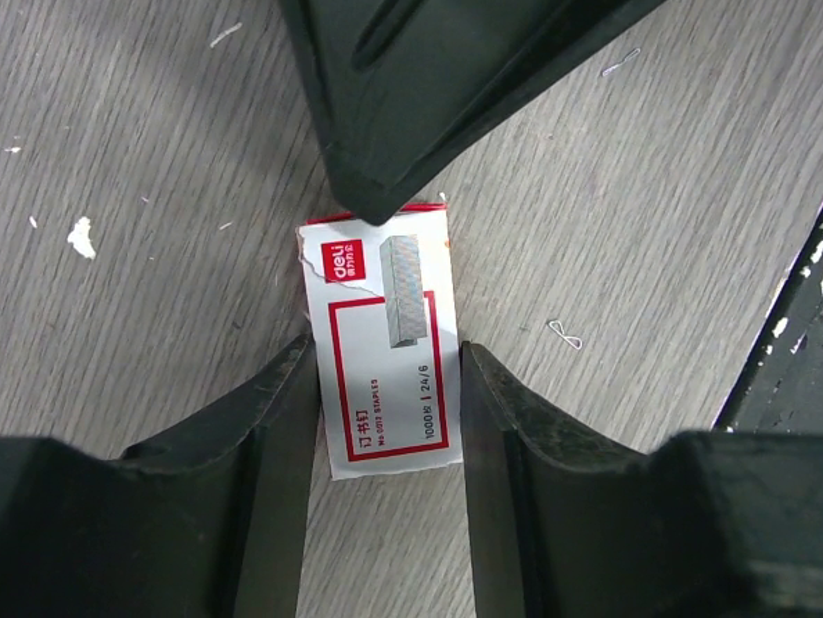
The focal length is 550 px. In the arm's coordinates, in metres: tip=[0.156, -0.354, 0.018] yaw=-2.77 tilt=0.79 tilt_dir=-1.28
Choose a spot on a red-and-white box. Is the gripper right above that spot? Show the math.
Red-and-white box: pixel (377, 281)
Going straight down, the gripper lands at: (386, 349)
Offset right in the picture ~ -0.004 m
Offset up in the picture ~ 0.020 m
Picture right, in the arm's axes = (cos(yaw), sin(yaw)) = (cos(-2.77), sin(-2.77)) = (-0.932, -0.363)
Picture up, in the arm's axes = (-sin(yaw), cos(yaw)) = (0.363, -0.932)
Move = offset right * picture right + offset up * picture up = -0.004 * (-0.932, -0.363) + 0.020 * (0.363, -0.932) = (0.011, -0.017) m
New position = tip + move = (0.156, -0.354) + (0.011, -0.017) = (0.167, -0.371) m
Length of the move = sqrt(0.011**2 + (-0.017)**2) = 0.02025 m
Lined up (within 0.02 m)? 0.02025 >= 0.02, so no
